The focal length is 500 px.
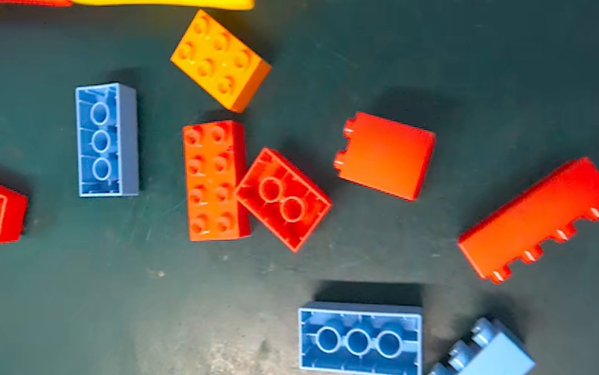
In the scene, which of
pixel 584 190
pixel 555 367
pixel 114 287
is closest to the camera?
pixel 584 190

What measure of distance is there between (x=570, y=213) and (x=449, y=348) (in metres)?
0.089

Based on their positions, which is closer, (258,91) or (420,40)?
(420,40)

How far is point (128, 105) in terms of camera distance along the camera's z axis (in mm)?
310

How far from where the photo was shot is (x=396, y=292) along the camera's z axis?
10.95 inches

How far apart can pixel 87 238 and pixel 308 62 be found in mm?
183

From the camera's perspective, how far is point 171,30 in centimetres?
31.8

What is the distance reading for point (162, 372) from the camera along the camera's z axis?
31.4 cm

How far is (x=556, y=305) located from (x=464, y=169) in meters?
0.077

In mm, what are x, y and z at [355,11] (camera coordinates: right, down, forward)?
(29, -89, 288)

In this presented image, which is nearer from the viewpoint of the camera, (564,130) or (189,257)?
(564,130)

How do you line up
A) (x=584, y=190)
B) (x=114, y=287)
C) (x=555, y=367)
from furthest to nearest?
(x=114, y=287) > (x=555, y=367) > (x=584, y=190)

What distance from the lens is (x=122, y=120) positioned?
12.02 inches

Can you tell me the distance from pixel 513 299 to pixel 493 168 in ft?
0.207

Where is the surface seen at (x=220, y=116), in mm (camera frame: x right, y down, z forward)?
(-49, -40, 308)

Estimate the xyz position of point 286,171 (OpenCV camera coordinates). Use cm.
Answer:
(-0.8, -0.8, 27.0)

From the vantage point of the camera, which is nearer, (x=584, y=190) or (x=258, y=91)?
(x=584, y=190)

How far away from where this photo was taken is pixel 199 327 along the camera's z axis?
0.308 meters

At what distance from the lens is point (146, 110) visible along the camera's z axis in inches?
12.67

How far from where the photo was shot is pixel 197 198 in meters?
0.291

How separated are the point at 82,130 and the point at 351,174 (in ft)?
0.572

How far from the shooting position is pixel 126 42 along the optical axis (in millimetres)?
327

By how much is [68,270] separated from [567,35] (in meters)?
0.323
